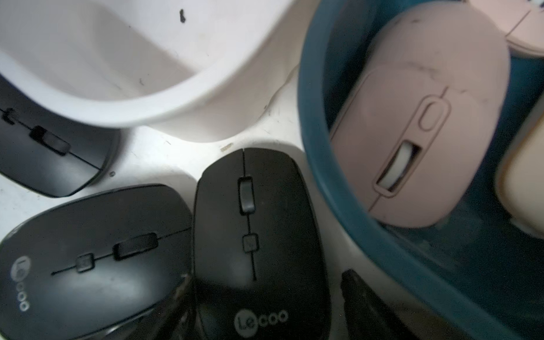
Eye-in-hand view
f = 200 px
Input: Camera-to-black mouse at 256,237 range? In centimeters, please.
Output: I'd estimate 8.1 cm.
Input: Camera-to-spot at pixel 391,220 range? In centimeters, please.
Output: I'd estimate 8.2 cm.
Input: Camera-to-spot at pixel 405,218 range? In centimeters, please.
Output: I'd estimate 8.1 cm.
